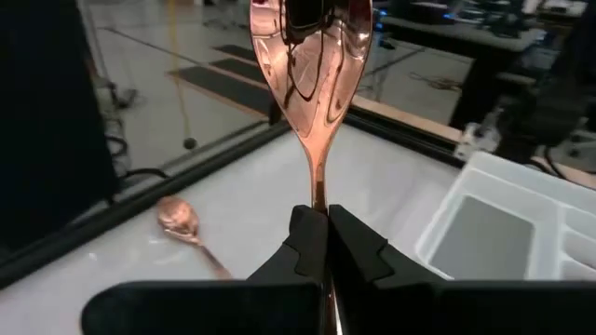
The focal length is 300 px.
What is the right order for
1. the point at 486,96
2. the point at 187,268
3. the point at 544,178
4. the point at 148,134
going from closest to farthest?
the point at 187,268, the point at 544,178, the point at 486,96, the point at 148,134

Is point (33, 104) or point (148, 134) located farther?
point (148, 134)

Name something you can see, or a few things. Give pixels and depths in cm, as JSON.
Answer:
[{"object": "shiny copper spoon", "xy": [313, 56], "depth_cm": 10.8}]

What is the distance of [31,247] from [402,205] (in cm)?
44.3

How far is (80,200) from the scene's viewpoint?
1.395 meters

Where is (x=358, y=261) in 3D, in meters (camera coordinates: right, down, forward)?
(0.013, 0.021, 0.068)

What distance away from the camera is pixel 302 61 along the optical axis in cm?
10.8

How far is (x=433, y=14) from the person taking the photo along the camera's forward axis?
1.049 meters

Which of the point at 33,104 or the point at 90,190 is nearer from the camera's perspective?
the point at 33,104

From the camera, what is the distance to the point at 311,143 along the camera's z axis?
0.107 m

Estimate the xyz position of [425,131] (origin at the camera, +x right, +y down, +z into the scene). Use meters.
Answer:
(0.262, -0.082, 0.633)

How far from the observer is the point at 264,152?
1.703 ft

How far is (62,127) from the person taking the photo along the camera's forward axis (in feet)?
4.059

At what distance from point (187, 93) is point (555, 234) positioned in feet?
9.765

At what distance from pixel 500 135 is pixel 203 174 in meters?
0.482

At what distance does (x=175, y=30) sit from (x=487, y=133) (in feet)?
17.195

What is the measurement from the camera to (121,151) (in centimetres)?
186.3

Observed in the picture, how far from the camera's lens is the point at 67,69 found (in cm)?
118.6
